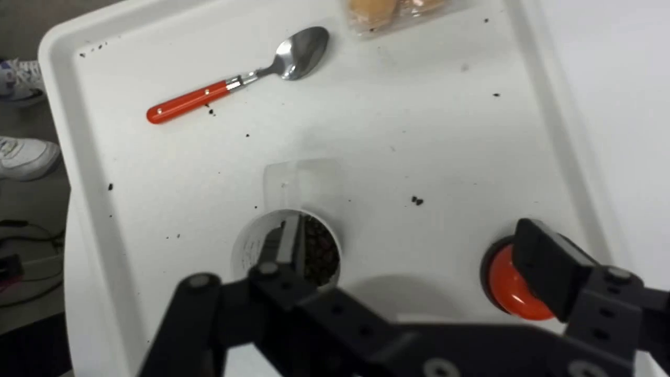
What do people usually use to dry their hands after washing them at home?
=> A towel.
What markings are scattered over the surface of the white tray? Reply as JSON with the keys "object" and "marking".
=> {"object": "white tray", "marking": "small dark specks"}
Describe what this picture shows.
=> A black gripper is over a white tray with scattered dark specks, a metal utensil with a red handle, a container holding dark bits, and a round red object with a black rim.
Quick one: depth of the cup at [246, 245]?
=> 36.3 centimeters.
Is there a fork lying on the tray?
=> No, there isn't.
